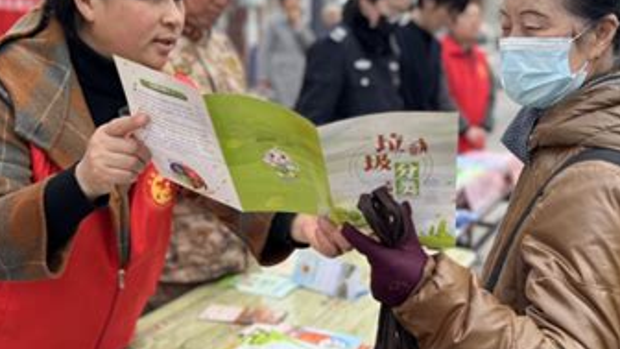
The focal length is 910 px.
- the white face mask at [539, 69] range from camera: 117.2 centimetres.
